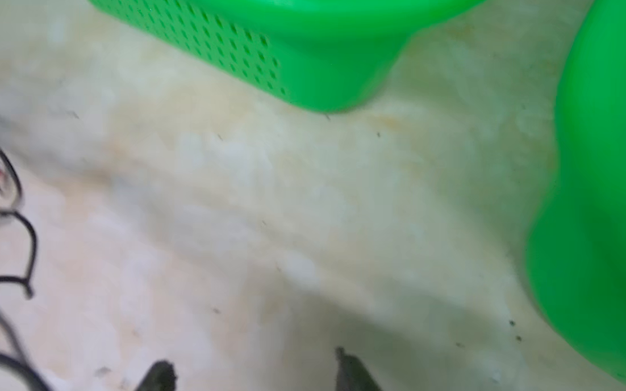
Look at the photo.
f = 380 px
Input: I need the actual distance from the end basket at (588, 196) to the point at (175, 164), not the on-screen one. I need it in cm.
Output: 16.2 cm or so.
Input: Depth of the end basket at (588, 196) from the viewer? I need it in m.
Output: Looks like 0.086 m.
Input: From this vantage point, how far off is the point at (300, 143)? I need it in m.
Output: 0.198 m, roughly.
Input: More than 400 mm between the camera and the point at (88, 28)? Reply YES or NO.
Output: NO
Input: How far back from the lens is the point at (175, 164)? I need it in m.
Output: About 0.188 m from the camera.
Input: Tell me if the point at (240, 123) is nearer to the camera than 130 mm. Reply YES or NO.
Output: NO
